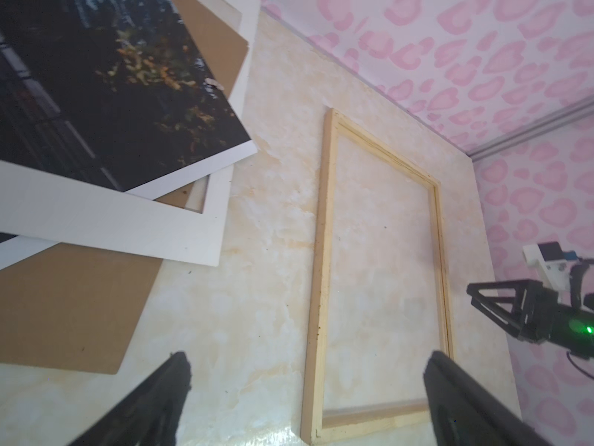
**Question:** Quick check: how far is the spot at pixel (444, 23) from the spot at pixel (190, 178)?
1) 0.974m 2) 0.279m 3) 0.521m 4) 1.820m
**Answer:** 3

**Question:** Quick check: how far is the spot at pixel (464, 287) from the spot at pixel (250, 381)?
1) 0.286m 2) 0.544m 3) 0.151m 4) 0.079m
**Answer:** 2

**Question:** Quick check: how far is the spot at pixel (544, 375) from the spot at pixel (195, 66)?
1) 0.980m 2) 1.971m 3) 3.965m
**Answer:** 1

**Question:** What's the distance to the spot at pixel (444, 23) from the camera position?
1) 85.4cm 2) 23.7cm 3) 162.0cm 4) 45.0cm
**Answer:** 4

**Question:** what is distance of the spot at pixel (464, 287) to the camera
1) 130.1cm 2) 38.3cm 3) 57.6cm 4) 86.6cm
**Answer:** 3

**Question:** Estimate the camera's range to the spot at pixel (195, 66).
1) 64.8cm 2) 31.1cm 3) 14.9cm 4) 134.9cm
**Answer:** 2

